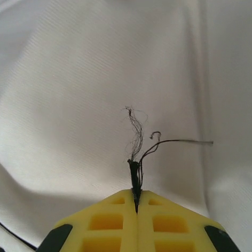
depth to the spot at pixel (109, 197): 0.083 metres.
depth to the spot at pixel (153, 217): 0.069 metres.
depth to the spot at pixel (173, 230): 0.071 metres.
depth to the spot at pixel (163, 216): 0.071 metres.
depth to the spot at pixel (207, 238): 0.056 metres.
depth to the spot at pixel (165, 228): 0.071 metres.
